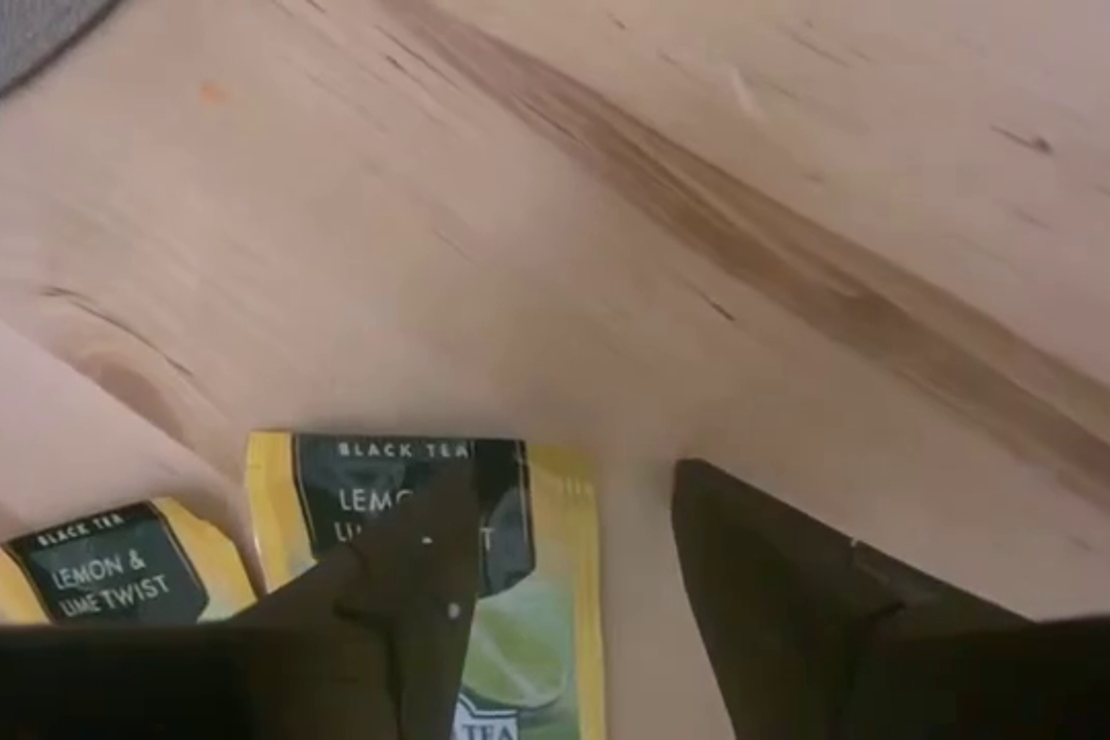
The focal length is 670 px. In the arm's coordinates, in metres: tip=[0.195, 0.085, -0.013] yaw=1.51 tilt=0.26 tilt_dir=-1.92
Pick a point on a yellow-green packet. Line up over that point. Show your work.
Yellow-green packet: pixel (325, 482)
Spot straight below the gripper: (587, 487)
Gap right in the image ≈ -0.047 m
Gap up in the image ≈ -0.004 m
Image right, in the arm's axes = (cos(yaw), sin(yaw)) = (cos(1.51), sin(1.51)) = (0.061, 0.998)
Image up, in the arm's axes = (-sin(yaw), cos(yaw)) = (-0.998, 0.061)
Move = gap right · image right + gap up · image up = -0.047 · (0.061, 0.998) + (-0.004) · (-0.998, 0.061) = (0.001, -0.047) m
Goal = tip + move = (0.195, 0.085) + (0.001, -0.047) = (0.196, 0.038) m
Length of the move = √(0.001² + (-0.047)²) = 0.047 m
Already lined up (within 0.02 m)? 0.047 ≥ 0.02, so no
